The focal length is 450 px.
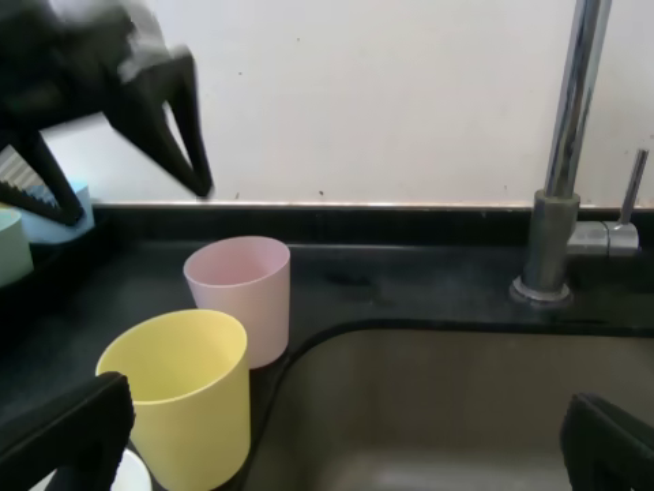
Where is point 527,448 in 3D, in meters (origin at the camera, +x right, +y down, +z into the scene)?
(0.171, 0.172, 0.366)

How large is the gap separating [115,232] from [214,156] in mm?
157

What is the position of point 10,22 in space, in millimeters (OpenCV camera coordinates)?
(-131, -93, 192)

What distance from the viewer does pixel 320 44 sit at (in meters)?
0.469

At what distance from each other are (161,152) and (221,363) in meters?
0.133

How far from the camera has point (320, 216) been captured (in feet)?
1.722

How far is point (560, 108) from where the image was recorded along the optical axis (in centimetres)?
37.5

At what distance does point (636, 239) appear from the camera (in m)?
0.392

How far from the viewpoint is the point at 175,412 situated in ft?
0.721

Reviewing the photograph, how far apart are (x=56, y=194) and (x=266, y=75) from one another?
0.911 ft

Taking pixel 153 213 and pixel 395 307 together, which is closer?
pixel 395 307

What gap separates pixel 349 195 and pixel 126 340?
0.328 metres

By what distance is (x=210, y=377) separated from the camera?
0.286 metres

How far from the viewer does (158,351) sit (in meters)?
0.274

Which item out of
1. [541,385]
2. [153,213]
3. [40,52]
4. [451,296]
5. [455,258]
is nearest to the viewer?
[40,52]

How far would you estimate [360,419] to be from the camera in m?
0.378

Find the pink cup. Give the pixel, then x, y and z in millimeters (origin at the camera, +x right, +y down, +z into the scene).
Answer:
(241,292), at (-58, 32, 308)

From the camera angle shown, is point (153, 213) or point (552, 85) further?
point (153, 213)
